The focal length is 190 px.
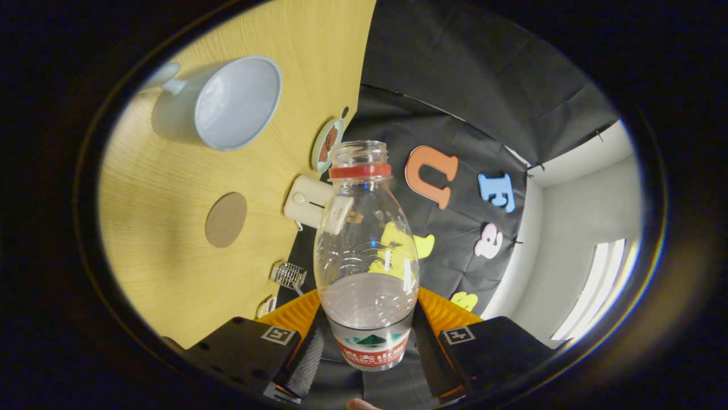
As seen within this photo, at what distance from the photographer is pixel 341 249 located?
91 mm

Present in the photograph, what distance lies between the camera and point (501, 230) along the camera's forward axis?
3.454 ft

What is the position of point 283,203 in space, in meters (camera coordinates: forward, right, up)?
(0.468, -0.232, 0.026)

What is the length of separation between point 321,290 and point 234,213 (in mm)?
258

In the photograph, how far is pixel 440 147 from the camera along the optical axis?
963 millimetres

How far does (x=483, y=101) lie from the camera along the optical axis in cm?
74.8

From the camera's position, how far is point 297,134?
368 mm

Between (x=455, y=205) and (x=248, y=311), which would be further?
(x=455, y=205)

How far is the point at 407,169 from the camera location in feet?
2.959

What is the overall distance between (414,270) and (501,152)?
145.0cm

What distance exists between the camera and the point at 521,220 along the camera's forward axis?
3.702ft

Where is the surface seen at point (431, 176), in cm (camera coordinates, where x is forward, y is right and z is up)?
(93.5, 32.8, 21.6)

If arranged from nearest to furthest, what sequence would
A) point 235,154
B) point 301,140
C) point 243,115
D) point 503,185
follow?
point 243,115 < point 235,154 < point 301,140 < point 503,185

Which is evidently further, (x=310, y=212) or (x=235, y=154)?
(x=310, y=212)

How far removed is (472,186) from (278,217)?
3.431 ft

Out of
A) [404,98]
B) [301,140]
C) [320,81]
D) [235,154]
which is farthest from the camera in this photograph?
[404,98]

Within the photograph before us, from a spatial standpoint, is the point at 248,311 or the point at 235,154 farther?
the point at 248,311

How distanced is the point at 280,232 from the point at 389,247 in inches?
20.83

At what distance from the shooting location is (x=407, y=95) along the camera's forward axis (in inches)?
35.19

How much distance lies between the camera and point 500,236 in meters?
1.040

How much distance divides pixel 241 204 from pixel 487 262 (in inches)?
51.26

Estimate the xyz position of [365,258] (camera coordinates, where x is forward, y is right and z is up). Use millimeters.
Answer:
(89, -2, -26)

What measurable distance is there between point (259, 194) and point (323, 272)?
30.7 centimetres
